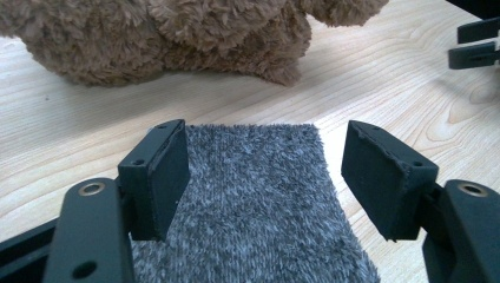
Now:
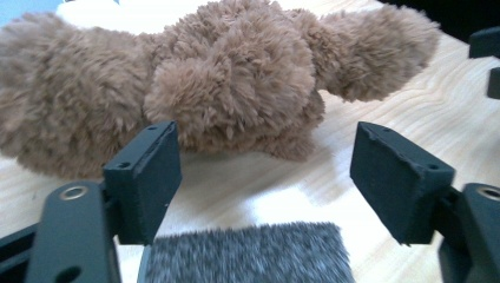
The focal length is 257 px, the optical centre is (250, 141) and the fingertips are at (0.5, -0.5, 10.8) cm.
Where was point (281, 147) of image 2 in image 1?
[270, 70]
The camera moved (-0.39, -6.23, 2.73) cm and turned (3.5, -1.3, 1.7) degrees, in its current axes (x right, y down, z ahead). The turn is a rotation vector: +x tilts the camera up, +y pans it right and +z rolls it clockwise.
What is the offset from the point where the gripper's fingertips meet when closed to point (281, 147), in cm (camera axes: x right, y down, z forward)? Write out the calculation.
In image 1: (270, 70)
Lens distortion: small
Without the rotation = (270, 70) rotated by (-3.5, 1.3, -1.7) degrees = (274, 86)
Parallax in y = 86 - 147 = -61 px
Pixels from centre = 86 - 141 = -55 px
Depth = (focal length * move down - pixels from centre * move ahead) / parallax = (257 * (-6.23) - (-55) * 2.73) / (-61) = (-1601.11 - (-150.15)) / (-61) = -1450.96 / (-61) = 23.8 cm
Right of the camera = (x - centre x) * depth / focal length = (281 - 250) * 23.8 / 257 = 2.9 cm
Down from the camera = (y - centre y) * depth / focal length = (147 - 141) * 23.8 / 257 = 0.6 cm
Offset = (right, down, depth) - fingertips = (2.9, 0.6, 23.8) - (0.5, -0.5, 10.8) = (2.4, 1.1, 13.0) cm
Between the fingers? no
